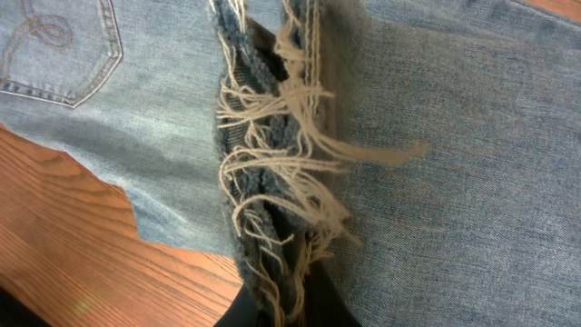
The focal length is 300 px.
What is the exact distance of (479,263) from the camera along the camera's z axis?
0.649 feet

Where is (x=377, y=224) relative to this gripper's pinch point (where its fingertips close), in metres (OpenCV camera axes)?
(0.064, 0.010, 0.115)

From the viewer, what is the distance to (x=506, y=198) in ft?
0.609

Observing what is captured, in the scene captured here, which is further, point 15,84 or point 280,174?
point 15,84

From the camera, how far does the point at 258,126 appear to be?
8.2 cm

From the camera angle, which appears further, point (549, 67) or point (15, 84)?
point (15, 84)

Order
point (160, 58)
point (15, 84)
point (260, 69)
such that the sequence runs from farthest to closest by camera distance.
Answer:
point (15, 84)
point (160, 58)
point (260, 69)

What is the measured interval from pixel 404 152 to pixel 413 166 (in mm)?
11

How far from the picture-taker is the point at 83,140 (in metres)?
0.247

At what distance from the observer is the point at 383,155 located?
0.649ft

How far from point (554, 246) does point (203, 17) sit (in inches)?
11.20

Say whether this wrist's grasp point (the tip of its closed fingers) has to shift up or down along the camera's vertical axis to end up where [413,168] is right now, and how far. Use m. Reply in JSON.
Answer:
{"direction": "up", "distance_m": 0.031}

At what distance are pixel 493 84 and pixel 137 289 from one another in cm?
34.5

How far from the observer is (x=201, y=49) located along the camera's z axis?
221mm

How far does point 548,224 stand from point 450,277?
0.225ft

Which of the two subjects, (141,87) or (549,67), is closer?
(549,67)

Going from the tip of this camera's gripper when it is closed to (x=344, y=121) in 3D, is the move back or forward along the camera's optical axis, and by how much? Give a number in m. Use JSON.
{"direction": "forward", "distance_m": 0.106}

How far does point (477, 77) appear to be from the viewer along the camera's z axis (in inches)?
6.99

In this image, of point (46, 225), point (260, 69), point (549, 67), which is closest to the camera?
point (260, 69)

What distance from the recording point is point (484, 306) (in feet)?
0.664

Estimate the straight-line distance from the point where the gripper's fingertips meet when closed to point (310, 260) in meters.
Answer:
0.014

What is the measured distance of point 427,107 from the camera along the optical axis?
0.608ft

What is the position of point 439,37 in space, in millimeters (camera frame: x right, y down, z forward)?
(92, -76, 178)

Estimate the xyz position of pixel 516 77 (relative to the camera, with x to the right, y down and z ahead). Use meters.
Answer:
(0.137, -0.051, 0.175)

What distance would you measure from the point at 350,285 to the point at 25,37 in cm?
33.6

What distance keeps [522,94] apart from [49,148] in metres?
0.389

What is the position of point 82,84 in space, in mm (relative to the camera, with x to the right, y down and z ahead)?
(-173, -65, 246)
